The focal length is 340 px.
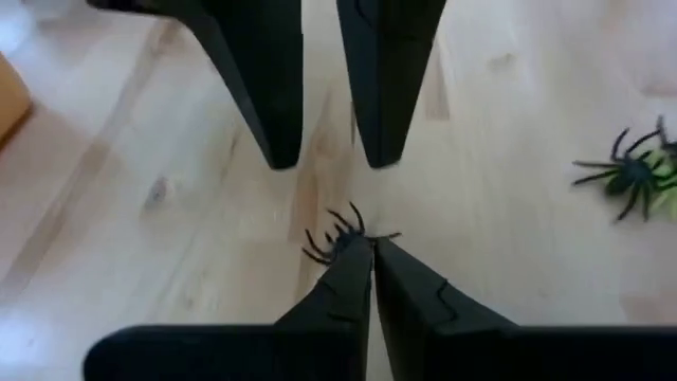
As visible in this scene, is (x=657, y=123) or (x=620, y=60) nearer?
(x=657, y=123)

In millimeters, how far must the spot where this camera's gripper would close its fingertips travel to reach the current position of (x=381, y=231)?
18

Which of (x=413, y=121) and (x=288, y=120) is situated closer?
(x=288, y=120)

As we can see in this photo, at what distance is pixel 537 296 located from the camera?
109 mm

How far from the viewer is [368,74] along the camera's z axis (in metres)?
0.085

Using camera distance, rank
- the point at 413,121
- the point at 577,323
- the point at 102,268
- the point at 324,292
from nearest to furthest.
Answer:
the point at 324,292, the point at 577,323, the point at 102,268, the point at 413,121

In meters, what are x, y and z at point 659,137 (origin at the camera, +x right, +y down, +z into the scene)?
(0.130, -0.023, 0.138)

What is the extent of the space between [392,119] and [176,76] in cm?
15.3

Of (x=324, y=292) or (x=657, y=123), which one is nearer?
(x=324, y=292)

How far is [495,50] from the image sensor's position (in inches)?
7.13

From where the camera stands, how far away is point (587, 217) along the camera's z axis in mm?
122

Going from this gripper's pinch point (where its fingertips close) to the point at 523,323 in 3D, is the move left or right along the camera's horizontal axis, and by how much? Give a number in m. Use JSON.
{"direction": "right", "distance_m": 0.046}

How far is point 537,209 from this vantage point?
0.126 metres

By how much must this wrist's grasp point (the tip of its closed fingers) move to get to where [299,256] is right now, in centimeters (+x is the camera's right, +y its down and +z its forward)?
(-2.5, 0.4, 1.4)

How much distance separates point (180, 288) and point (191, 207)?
0.111 ft

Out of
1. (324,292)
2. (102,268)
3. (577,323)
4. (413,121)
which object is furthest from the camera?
(413,121)

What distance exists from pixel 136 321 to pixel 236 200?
0.178ft

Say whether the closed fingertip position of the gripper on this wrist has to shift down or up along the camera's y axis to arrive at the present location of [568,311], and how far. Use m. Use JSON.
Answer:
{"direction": "down", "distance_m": 0.018}

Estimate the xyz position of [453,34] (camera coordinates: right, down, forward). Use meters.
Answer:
(0.063, -0.090, 0.192)

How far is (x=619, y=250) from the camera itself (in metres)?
0.115

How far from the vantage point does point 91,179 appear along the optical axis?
0.153m

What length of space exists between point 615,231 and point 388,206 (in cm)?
7.9

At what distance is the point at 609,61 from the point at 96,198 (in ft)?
0.818

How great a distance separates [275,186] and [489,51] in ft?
0.440

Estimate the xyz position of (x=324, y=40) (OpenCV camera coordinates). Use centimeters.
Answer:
(-1.0, -8.9, 19.9)

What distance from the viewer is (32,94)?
0.636 ft

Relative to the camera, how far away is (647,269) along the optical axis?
0.362 ft
